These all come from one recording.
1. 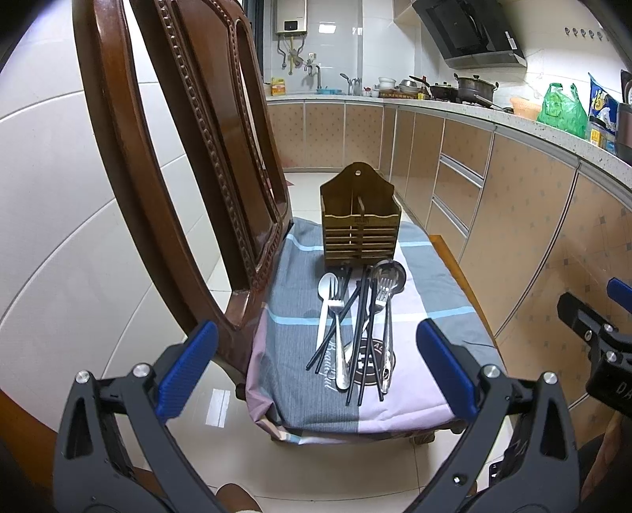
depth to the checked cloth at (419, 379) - 27.3 centimetres
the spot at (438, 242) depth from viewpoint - 56.2 centimetres
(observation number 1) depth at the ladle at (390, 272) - 41.8 centimetres
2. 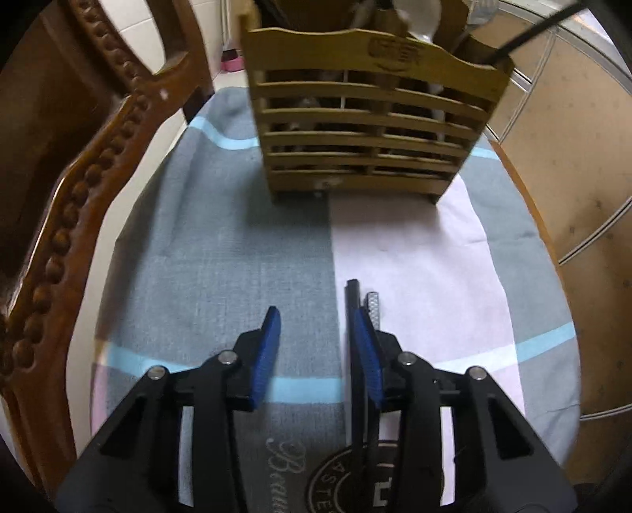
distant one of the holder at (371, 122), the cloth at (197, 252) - the cloth
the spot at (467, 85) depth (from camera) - 8.8 centimetres
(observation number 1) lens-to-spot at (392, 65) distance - 180.7 centimetres
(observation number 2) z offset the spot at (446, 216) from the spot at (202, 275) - 3.1 centimetres
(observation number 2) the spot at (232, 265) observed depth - 15.5 centimetres
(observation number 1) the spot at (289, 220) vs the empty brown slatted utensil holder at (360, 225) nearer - the empty brown slatted utensil holder at (360, 225)
